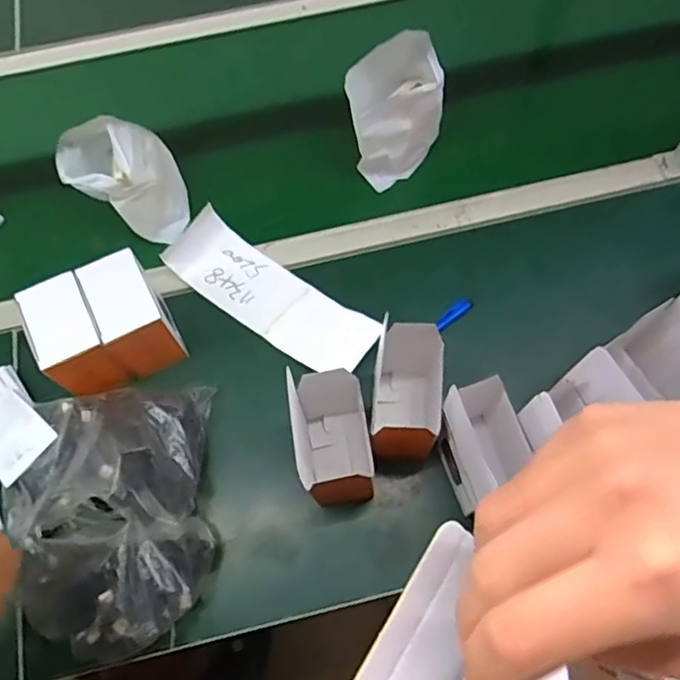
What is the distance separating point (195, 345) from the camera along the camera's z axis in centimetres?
73.9

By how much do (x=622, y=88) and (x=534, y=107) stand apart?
15.0cm

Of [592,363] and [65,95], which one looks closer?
[592,363]

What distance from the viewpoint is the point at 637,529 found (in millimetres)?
155

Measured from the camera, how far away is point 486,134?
101.7 cm

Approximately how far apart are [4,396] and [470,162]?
32.25 inches

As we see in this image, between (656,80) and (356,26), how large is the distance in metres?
0.493

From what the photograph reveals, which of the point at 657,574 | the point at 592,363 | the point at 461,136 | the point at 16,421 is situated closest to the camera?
the point at 657,574

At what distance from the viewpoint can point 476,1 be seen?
0.955 meters

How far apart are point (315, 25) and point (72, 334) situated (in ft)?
2.344

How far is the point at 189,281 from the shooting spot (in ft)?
2.421

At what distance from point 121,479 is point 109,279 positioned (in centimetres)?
20.8

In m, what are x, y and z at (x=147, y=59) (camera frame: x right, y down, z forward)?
(-0.343, -0.502, 1.053)

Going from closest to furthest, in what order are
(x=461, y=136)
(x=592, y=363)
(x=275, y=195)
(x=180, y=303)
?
1. (x=592, y=363)
2. (x=180, y=303)
3. (x=461, y=136)
4. (x=275, y=195)

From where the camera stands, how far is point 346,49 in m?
1.033

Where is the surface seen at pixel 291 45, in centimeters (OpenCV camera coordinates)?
(-8.6, -52.0, 104.2)

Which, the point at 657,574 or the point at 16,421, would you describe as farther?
the point at 16,421

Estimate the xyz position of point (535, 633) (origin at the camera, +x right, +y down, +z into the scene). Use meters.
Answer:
(0.053, 0.079, 0.159)

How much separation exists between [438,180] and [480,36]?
24.5cm

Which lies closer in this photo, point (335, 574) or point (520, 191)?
point (335, 574)

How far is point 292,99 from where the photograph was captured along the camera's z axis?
1.115m

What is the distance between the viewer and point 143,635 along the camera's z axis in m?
0.541

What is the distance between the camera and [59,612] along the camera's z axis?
576 millimetres
